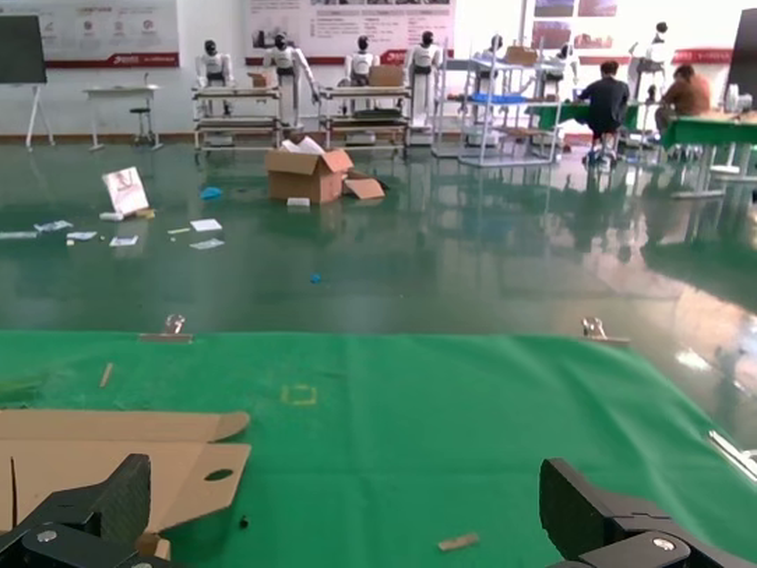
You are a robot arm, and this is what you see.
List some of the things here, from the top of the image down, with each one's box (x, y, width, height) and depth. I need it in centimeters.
white humanoid robot: [627, 21, 46, 79], 642.7 cm
white humanoid robot: [405, 31, 38, 96], 684.5 cm
white humanoid robot: [263, 33, 55, 94], 701.1 cm
white humanoid robot: [345, 35, 35, 74], 683.9 cm
white humanoid robot: [196, 39, 39, 77], 705.8 cm
green table: [531, 102, 109, 29], 602.8 cm
white paper sheet: [190, 219, 32, 13], 419.0 cm

